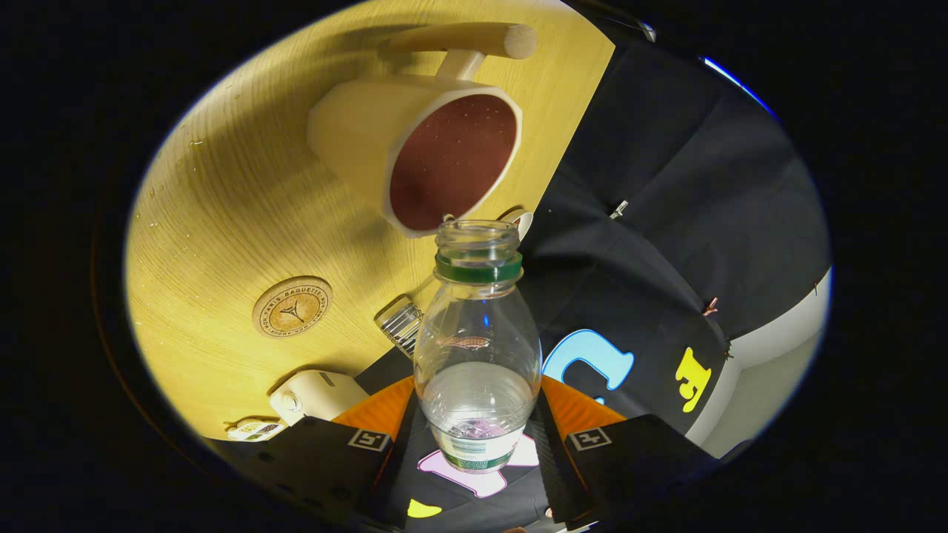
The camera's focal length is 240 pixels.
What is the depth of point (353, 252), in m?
0.225
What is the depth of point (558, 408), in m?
0.093
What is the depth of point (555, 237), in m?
0.834
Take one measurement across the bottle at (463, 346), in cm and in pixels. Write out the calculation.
True span ~ 5.4 cm
Edges: (415, 346), (540, 346)
Apparent span = 540 - 415 = 125 px
